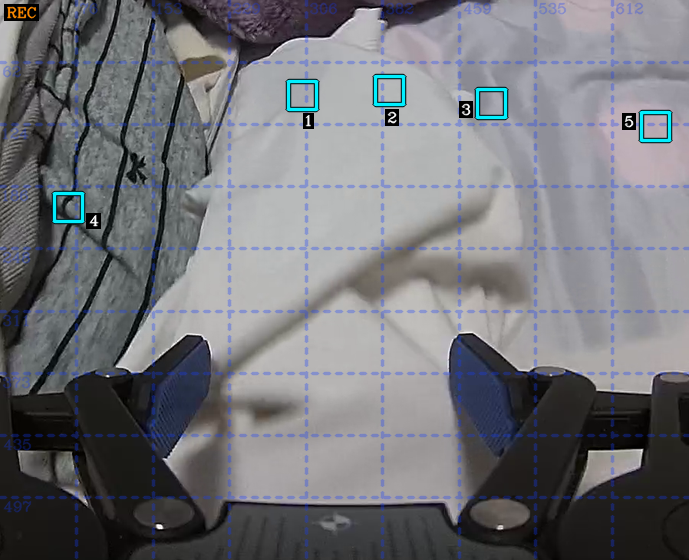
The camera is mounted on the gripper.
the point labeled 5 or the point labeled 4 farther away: point labeled 5
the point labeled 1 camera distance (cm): 26
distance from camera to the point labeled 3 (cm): 33
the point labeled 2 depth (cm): 25
